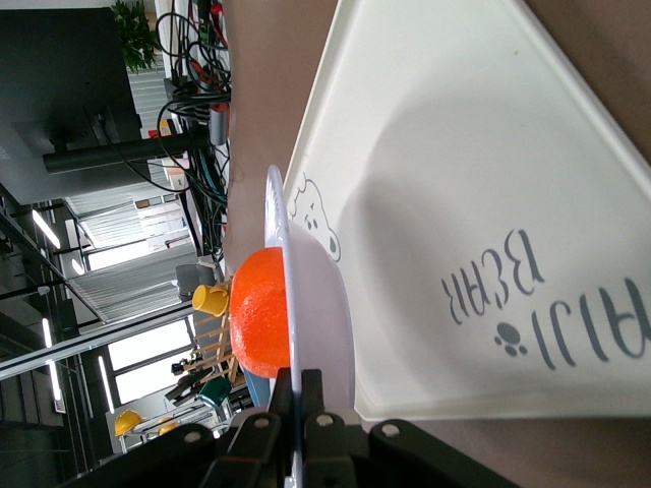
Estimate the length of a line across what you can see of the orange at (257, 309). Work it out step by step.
Actual size ≈ 6.6 cm
Endpoints: (255, 252), (261, 376)
Size in the image = sqrt((261 - 255)^2 + (376 - 252)^2) = 124 px
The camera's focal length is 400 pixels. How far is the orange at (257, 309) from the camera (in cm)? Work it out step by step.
Distance from the camera = focal length * actual size / size in the image = 400 * 6.6 / 124 = 21.3 cm
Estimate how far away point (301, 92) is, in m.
0.366
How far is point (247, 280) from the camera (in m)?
0.208
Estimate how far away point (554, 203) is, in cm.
16.6
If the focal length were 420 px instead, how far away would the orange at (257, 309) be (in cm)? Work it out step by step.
Distance from the camera = focal length * actual size / size in the image = 420 * 6.6 / 124 = 22.4 cm
